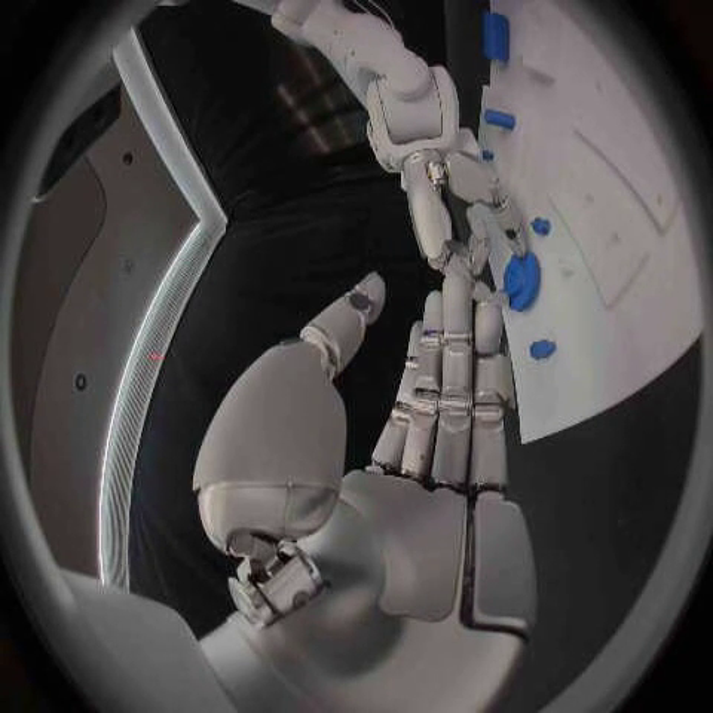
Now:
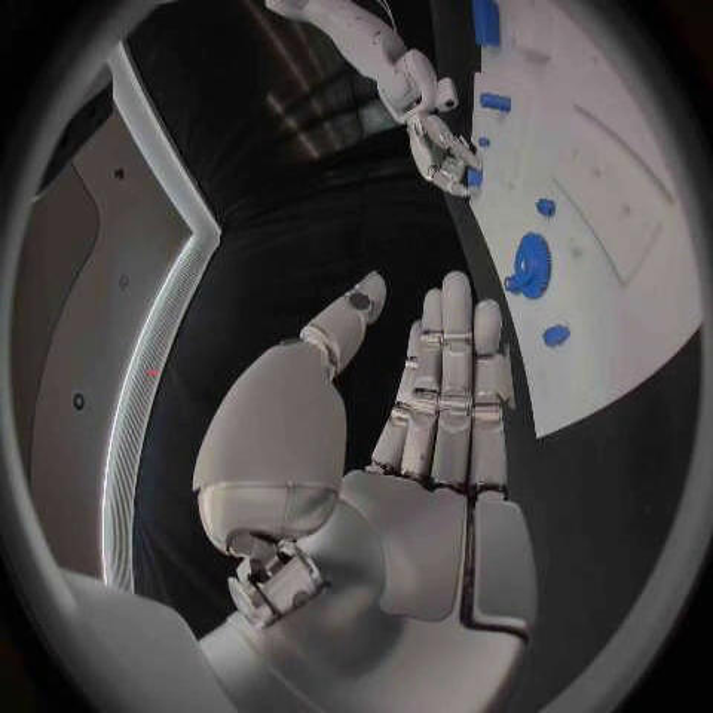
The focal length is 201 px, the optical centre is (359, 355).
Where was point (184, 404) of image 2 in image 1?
[185, 389]
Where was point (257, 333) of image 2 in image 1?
[260, 324]
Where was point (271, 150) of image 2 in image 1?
[280, 143]
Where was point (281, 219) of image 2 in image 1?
[287, 211]
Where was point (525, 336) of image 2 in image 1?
[514, 347]
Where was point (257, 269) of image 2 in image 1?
[262, 260]
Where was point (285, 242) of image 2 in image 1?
[291, 236]
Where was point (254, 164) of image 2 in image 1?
[263, 155]
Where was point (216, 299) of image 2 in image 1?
[220, 287]
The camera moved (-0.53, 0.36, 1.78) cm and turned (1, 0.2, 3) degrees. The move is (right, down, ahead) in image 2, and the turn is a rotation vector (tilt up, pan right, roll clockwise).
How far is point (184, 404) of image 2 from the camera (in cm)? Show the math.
Same point in image 1: (185, 389)
Lens distortion: too large to triangulate
Depth by eye ~ 86.5 cm
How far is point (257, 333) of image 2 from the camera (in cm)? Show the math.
Same point in image 1: (260, 324)
Lens distortion: too large to triangulate
Depth by eye ~ 89.0 cm
